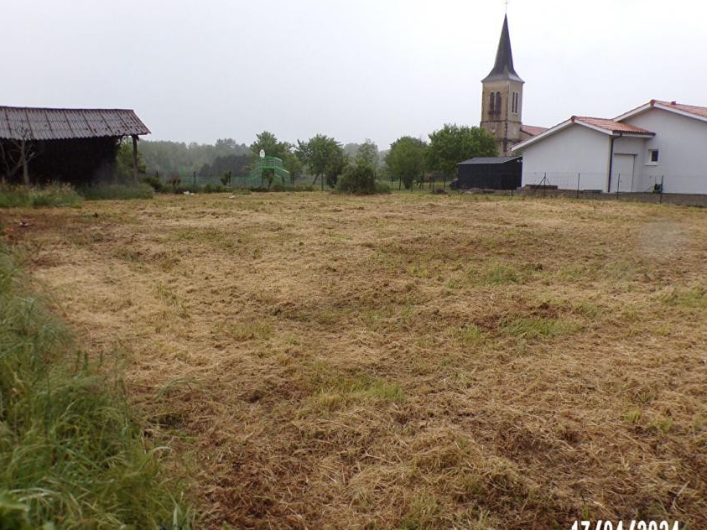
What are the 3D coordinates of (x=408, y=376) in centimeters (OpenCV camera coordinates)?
(37, 75, 373)

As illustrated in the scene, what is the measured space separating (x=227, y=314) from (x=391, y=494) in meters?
3.13

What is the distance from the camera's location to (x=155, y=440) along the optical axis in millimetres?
2830

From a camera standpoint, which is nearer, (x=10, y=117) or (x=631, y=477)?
(x=631, y=477)

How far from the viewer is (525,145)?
24.4m

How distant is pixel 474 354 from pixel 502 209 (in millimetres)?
12038

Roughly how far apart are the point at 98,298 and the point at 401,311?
2.89 metres

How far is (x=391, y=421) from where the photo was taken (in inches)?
122

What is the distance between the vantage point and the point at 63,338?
342cm

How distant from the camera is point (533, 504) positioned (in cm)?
235

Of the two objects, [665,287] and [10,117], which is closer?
[665,287]

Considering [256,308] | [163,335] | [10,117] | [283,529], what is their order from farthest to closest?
[10,117] > [256,308] > [163,335] > [283,529]

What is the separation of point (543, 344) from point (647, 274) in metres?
3.28

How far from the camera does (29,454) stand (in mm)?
1966

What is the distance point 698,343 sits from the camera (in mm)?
4220

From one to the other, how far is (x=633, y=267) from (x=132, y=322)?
6043 millimetres

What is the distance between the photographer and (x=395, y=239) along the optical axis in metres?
9.30

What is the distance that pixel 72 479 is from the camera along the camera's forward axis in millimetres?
2002

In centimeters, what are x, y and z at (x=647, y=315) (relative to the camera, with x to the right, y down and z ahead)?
(269, 47, 500)

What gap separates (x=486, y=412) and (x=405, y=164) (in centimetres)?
3593

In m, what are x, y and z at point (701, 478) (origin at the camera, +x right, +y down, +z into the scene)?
(1.59, 0.98, 2.48)

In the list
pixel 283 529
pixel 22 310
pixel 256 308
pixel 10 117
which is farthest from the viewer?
pixel 10 117

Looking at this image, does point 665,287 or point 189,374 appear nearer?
point 189,374
